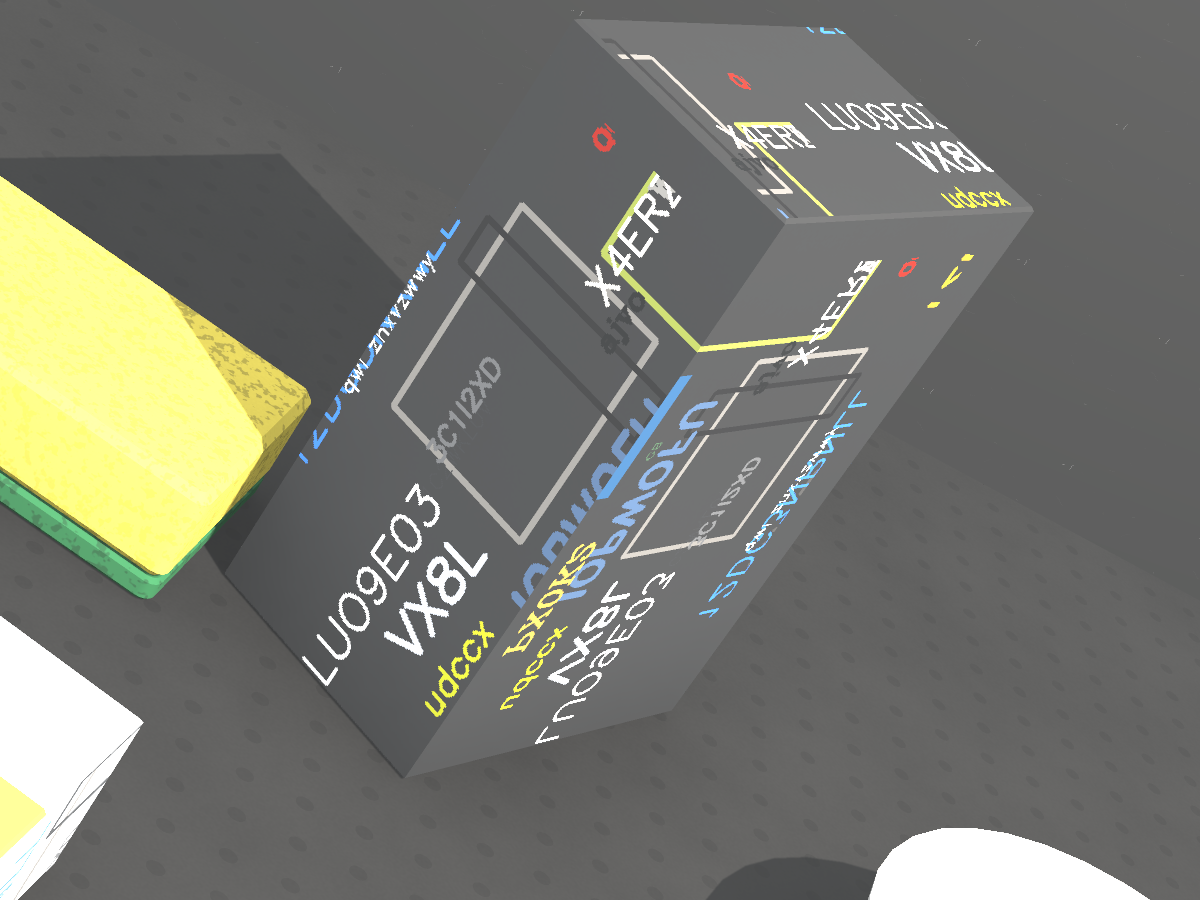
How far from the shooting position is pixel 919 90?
44.58 inches

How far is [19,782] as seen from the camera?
0.583m

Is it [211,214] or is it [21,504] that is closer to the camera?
[21,504]

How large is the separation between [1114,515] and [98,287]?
55.0 cm

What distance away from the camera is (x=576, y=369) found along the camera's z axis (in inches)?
26.82

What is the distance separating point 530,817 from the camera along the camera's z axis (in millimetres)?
731

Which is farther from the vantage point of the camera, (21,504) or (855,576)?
(855,576)

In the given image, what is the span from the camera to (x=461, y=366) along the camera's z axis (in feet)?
2.290

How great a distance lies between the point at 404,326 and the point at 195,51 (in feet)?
1.475

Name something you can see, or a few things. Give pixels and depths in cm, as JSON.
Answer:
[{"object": "box", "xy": [620, 384], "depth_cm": 67.5}]

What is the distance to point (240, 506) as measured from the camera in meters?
0.763

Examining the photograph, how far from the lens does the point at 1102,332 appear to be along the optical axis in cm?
117.5

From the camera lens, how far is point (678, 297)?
2.184 feet

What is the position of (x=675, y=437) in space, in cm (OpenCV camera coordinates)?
(1.5, -0.3, 68.6)

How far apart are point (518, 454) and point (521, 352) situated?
0.82 inches

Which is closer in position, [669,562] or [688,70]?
[688,70]

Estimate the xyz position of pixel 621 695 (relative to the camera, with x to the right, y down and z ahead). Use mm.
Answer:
(5, 55, 767)

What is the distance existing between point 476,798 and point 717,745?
0.292ft
